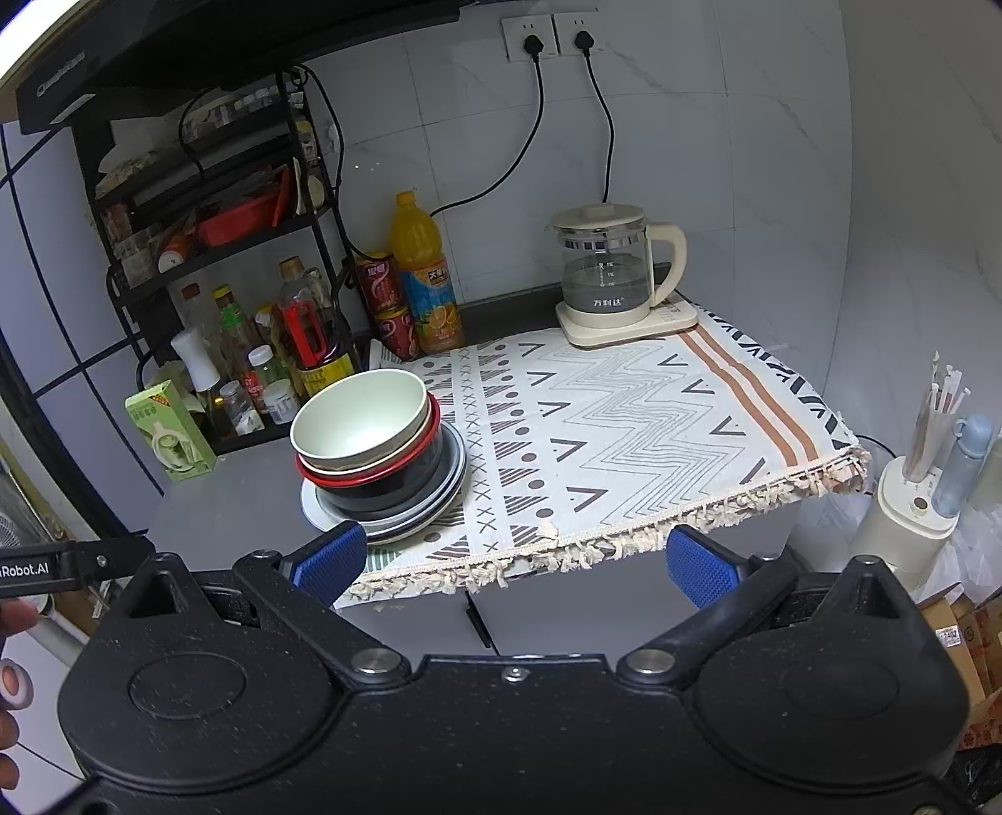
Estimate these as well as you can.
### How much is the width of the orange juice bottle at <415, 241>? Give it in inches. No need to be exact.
It's about 3 inches across.

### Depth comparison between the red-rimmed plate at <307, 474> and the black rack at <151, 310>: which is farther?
The black rack lies farther out.

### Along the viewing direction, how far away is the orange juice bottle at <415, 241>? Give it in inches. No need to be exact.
Roughly 27 inches.

